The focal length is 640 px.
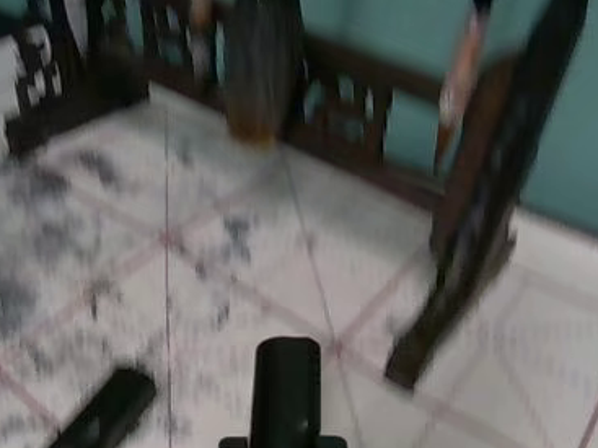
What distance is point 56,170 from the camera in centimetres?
35.3

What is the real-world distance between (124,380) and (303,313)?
0.089 m

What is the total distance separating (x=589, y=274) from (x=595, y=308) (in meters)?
0.024

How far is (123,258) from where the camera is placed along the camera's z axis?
0.302 meters

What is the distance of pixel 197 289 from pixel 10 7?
0.374 metres

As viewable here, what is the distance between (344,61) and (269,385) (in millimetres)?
144

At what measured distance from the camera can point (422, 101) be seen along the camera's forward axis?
247mm

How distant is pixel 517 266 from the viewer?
324 millimetres

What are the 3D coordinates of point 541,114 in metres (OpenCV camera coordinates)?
(0.081, -0.036, 0.222)

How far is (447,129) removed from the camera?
0.775 ft

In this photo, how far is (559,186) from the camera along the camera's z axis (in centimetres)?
35.5

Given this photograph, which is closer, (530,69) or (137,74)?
(530,69)

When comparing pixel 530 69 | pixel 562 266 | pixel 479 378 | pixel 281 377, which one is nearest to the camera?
pixel 281 377

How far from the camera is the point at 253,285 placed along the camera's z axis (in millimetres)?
297

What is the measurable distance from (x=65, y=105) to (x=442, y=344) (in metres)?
0.249

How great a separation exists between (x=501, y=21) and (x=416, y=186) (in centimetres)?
12.1

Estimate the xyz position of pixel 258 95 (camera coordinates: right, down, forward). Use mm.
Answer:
(-17, -51, 259)

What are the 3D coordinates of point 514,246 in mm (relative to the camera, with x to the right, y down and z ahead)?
(101, 11, 312)

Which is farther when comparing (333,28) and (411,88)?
(333,28)

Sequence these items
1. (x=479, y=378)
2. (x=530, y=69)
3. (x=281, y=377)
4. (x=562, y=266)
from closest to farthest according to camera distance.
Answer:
1. (x=281, y=377)
2. (x=530, y=69)
3. (x=479, y=378)
4. (x=562, y=266)

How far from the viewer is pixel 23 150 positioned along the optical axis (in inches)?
14.13

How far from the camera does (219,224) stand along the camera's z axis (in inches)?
12.94

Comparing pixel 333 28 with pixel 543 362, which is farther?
pixel 333 28
